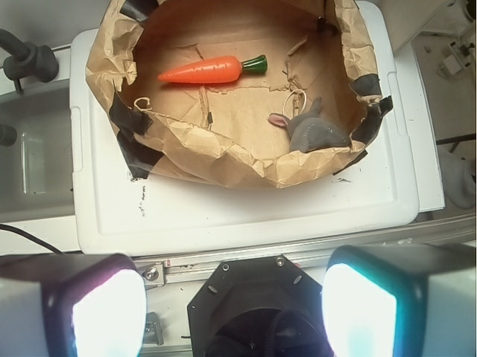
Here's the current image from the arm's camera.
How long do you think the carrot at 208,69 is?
Roughly 12.8 centimeters at its longest.

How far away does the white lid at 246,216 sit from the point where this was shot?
I'd say 29.6 centimeters.

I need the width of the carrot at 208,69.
I'd put it at 3.0 centimeters.

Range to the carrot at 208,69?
That's 28.4 centimeters.

